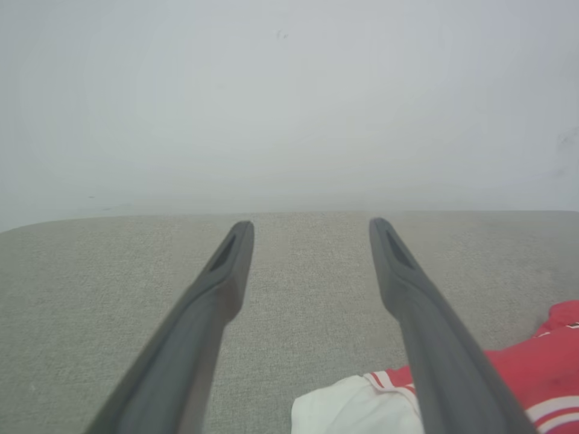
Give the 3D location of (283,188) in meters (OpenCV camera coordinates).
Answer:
(-0.012, -0.062, 0.658)

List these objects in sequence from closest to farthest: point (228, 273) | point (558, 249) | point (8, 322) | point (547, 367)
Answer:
point (228, 273)
point (547, 367)
point (8, 322)
point (558, 249)

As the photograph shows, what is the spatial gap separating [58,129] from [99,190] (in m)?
0.131

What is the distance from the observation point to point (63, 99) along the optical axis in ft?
1.772

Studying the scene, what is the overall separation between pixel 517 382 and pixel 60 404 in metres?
0.321

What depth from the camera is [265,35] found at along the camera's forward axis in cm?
50.9

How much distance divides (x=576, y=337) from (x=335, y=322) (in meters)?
0.196

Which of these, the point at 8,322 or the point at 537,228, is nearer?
the point at 8,322

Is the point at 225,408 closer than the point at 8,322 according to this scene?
Yes

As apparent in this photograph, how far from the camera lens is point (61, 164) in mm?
601

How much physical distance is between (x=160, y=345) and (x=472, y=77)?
71.7cm

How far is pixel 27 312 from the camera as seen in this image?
0.955 ft

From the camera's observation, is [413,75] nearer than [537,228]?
No

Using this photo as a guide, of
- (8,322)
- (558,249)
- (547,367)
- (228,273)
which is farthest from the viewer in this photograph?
(558,249)

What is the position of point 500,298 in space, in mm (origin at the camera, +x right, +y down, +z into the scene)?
(234, 91, 303)

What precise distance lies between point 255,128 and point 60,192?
0.409m

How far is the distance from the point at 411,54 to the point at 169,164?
52.0 centimetres

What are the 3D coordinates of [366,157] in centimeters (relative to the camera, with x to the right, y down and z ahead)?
(16.9, -13.3, 63.5)

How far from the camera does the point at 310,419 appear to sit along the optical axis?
0.653ft

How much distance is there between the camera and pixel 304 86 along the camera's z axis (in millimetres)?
555

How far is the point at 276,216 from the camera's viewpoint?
0.463 metres

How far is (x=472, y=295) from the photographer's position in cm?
30.6

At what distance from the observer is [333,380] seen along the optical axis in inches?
9.12
